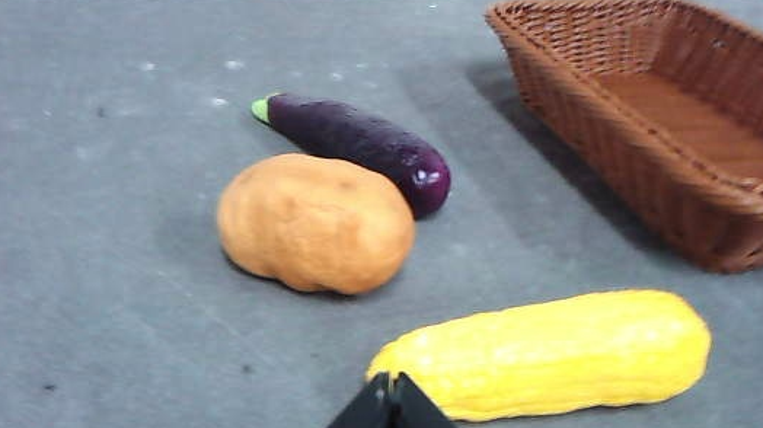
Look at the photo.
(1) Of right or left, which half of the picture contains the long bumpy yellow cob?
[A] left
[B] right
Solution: B
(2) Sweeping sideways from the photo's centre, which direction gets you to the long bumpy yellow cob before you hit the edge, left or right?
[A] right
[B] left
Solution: A
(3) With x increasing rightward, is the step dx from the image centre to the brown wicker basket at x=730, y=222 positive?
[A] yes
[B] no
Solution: A
